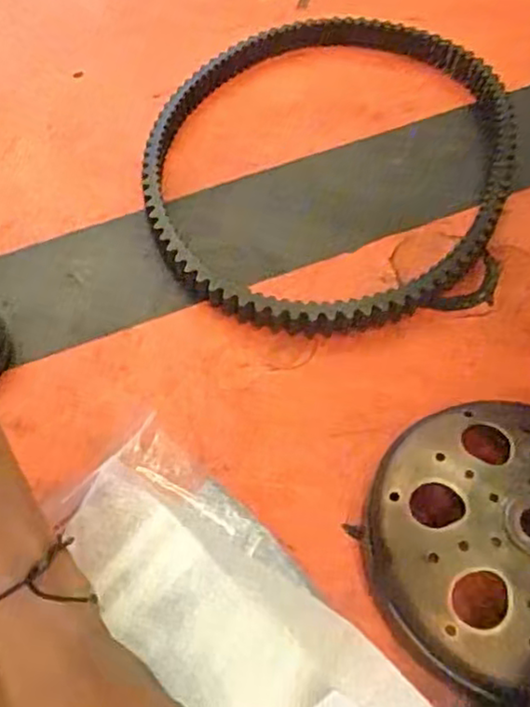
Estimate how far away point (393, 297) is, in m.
0.536
